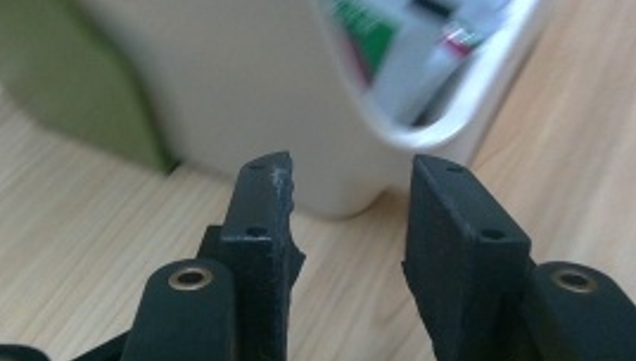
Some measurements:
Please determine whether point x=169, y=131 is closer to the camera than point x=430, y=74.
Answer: no
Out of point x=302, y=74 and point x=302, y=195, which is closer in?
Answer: point x=302, y=74
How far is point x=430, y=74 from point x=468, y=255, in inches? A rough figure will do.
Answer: 3 inches
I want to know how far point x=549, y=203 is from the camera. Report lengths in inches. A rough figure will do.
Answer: 7 inches
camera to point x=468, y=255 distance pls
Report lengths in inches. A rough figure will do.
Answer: 3 inches
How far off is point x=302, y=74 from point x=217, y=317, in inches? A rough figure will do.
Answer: 3 inches
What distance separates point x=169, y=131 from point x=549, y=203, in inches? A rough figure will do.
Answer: 6 inches
